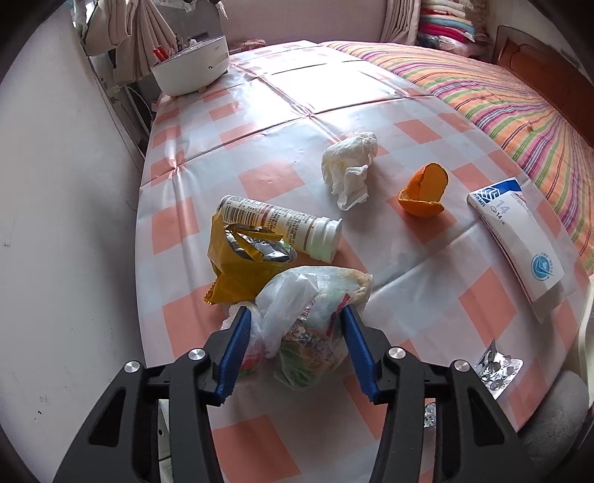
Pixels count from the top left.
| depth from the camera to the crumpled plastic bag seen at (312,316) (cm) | 11 |
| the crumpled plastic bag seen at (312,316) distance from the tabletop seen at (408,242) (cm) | 12 |
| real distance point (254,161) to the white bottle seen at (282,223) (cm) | 12 |
